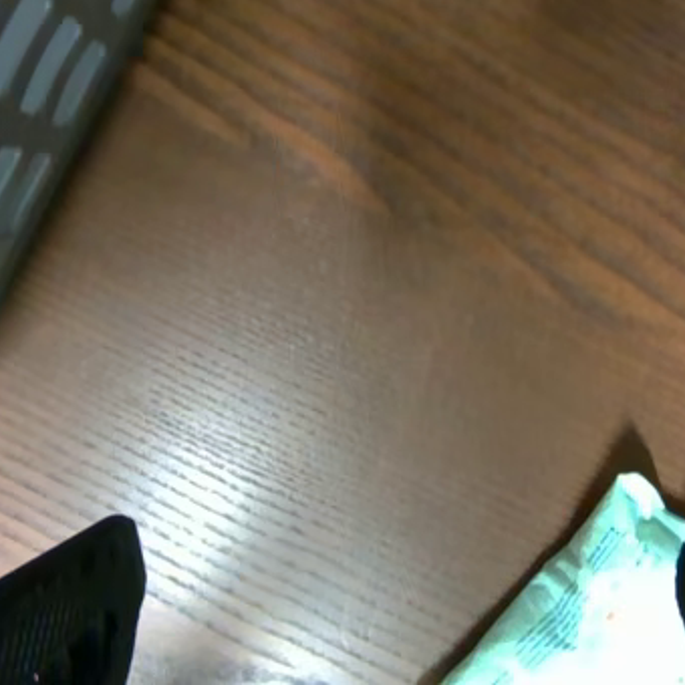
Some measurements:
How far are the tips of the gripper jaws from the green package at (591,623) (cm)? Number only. 18.8
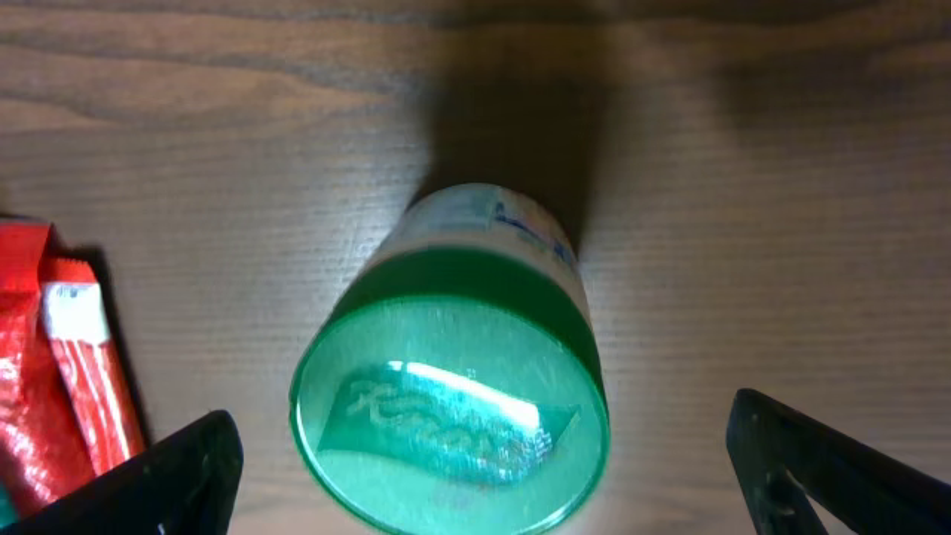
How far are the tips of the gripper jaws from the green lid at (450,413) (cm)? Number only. 0.7
